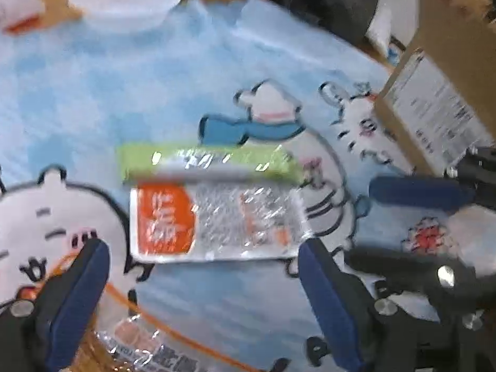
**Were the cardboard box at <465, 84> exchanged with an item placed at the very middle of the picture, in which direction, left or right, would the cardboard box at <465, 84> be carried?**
left

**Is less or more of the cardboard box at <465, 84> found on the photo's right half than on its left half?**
more

